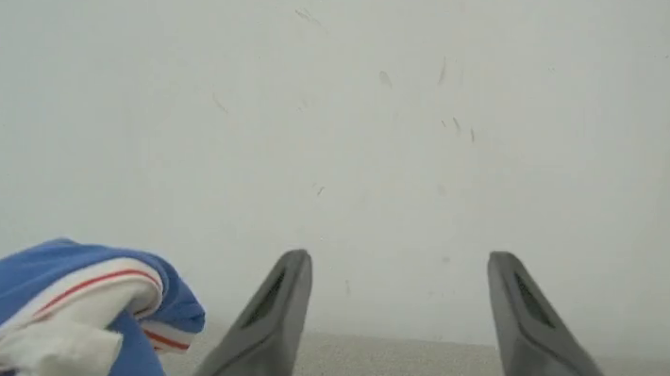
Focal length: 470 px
Which sits further from the lens, the spot at pixel (581,57) or the spot at pixel (314,184)? Reply in plain English. Farther: the spot at pixel (314,184)
What distance is the spot at pixel (455,175) from the camera at? Reply in plain English. 20.0in from the camera.
What's farther from the viewpoint: the spot at pixel (191,178) or the spot at pixel (502,237)? Reply in plain English. The spot at pixel (191,178) is the farther one.
Roughly how much farther back than the spot at pixel (519,303) is the spot at pixel (365,77)? Reply in plain English. The spot at pixel (365,77) sits 17.0in further back.
How far from the spot at pixel (455,175) is the spot at pixel (519,303)? Reply in plain English. My estimate is 17.2in.
distance the spot at pixel (581,57) and the spot at pixel (191,178)
Reply in plain English. ~18.5in
